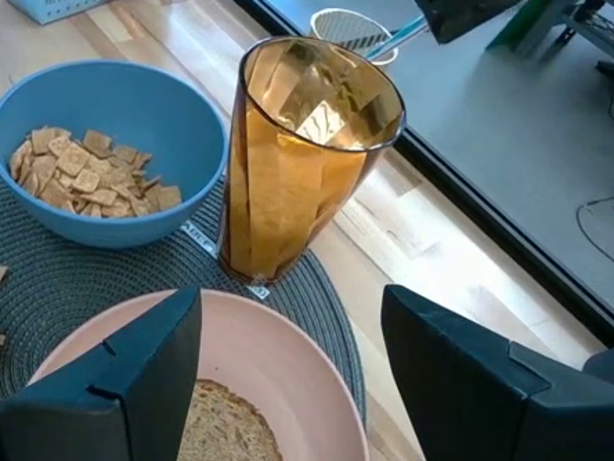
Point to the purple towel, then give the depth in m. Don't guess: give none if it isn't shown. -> none
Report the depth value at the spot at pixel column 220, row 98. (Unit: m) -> It's about 0.449 m away.
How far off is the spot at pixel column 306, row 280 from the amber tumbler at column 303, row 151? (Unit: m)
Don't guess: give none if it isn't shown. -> roughly 0.158 m
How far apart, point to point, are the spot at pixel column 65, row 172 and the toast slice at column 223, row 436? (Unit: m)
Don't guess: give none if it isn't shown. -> Best guess: 0.197 m.
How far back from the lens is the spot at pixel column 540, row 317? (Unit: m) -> Around 0.413 m.
